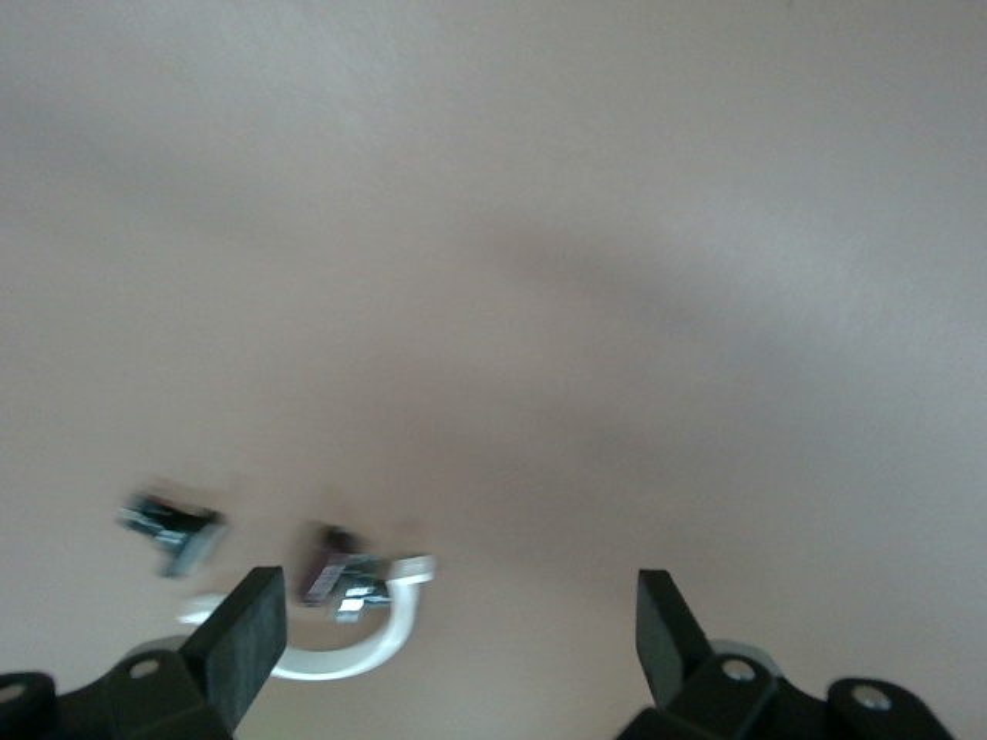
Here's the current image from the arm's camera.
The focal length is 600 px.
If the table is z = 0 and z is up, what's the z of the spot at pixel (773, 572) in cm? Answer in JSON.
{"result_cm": 0.0}

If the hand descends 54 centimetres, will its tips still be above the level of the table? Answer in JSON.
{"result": false}

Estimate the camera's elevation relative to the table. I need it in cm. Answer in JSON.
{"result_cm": 40.1}

